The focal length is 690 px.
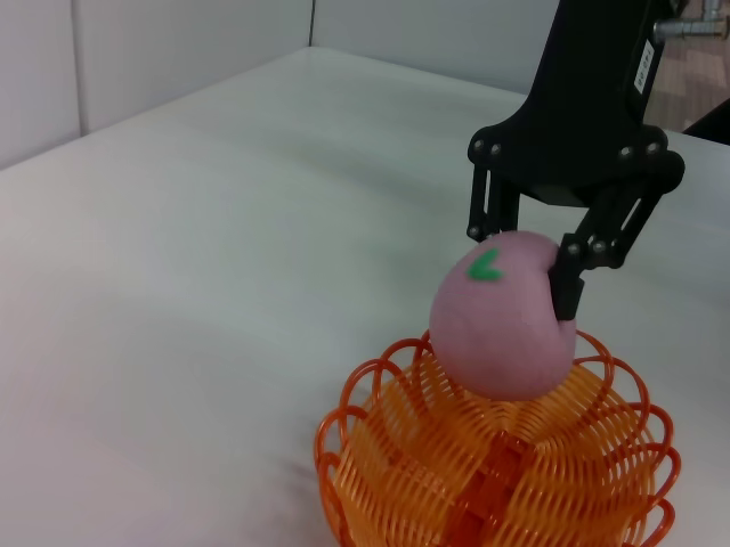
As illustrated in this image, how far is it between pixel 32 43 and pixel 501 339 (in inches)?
15.00

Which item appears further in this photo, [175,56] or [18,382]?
[175,56]

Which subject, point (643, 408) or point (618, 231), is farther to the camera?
point (643, 408)

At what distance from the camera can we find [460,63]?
2.526 feet

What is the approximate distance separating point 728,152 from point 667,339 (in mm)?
381

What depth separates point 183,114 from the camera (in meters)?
0.601

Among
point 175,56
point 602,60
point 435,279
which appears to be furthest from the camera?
point 175,56

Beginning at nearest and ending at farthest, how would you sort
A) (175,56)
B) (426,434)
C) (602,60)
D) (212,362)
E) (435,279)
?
(602,60), (426,434), (212,362), (435,279), (175,56)

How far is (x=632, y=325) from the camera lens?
411 mm

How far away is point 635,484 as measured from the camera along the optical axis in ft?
0.878

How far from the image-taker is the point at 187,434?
0.977 ft

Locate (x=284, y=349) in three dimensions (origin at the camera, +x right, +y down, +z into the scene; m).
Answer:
(-0.037, 0.037, 0.353)

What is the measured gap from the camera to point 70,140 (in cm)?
52.5

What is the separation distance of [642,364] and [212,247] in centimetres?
25.6

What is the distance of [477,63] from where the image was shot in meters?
0.763

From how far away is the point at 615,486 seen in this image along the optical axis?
277 mm

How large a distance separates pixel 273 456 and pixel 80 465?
76 mm

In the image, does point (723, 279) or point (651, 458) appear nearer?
point (651, 458)

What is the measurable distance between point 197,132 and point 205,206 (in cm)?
12.8

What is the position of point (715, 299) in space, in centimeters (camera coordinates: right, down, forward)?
(22.9, 1.4, 44.9)

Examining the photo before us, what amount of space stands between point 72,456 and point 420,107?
0.511 meters

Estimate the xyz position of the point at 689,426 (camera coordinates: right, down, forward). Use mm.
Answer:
(162, 73, 342)

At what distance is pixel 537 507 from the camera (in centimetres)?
27.7
